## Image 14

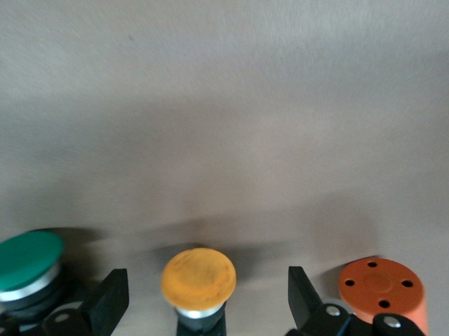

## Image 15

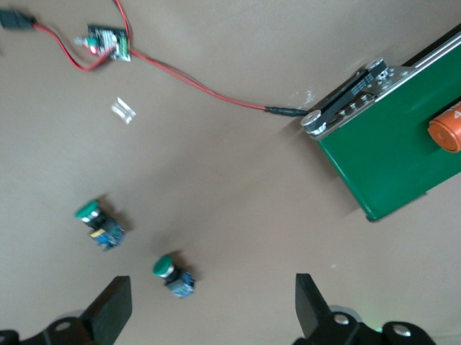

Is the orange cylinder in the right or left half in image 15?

right

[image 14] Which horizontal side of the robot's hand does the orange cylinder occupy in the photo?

right

